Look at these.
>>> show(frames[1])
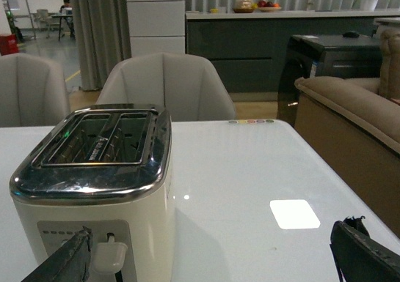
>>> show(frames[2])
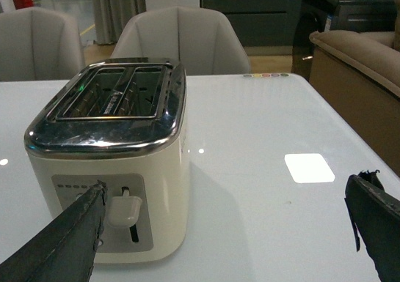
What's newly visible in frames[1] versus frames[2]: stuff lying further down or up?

Up

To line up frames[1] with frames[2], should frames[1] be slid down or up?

Up

